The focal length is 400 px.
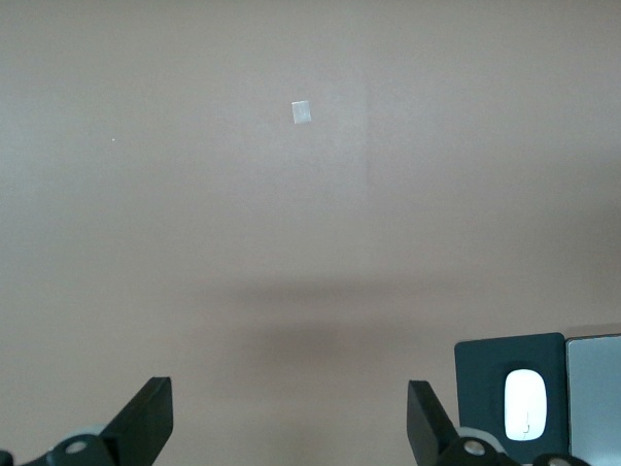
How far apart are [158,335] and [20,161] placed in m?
0.33

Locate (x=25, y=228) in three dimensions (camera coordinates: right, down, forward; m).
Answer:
(-0.436, -0.007, 0.611)

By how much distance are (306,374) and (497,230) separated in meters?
0.36

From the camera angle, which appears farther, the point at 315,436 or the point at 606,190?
the point at 315,436

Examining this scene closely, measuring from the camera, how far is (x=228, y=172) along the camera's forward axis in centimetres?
58.2

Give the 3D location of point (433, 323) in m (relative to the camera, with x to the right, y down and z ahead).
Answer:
(0.182, 0.134, 0.589)

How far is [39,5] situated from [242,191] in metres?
0.39

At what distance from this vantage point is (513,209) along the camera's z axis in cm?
56.3

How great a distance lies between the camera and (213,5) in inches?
21.85

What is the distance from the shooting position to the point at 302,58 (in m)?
0.56

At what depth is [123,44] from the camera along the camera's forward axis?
0.57m

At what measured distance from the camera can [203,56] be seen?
0.56 m

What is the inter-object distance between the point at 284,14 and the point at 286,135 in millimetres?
163

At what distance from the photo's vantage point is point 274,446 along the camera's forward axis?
0.63 meters

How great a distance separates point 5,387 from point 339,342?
543mm

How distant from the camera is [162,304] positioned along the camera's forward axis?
0.61m

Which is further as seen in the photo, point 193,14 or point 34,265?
point 34,265

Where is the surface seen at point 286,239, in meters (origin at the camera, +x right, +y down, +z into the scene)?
(-0.035, 0.010, 0.588)

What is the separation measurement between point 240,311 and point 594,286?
20.55 inches

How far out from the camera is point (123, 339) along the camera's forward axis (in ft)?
2.04
